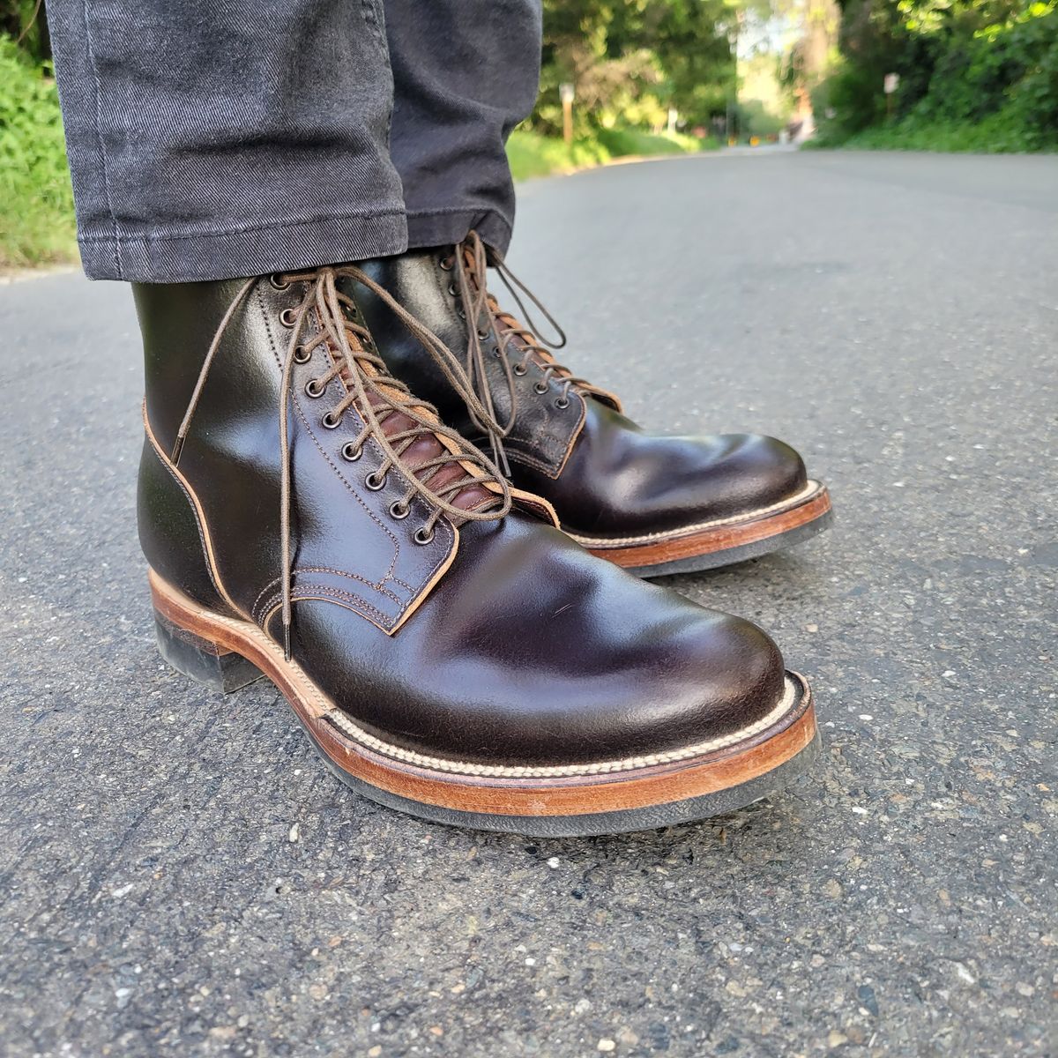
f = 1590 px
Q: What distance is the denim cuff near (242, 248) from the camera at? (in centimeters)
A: 75.8 centimeters
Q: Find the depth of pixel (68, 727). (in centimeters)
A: 81.9 centimeters
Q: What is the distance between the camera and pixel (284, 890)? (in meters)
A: 0.688 meters
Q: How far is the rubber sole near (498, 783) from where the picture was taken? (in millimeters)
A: 701 millimeters
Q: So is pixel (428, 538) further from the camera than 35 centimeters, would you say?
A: Yes
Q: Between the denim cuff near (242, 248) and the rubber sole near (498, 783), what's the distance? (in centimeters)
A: 28.1 centimeters
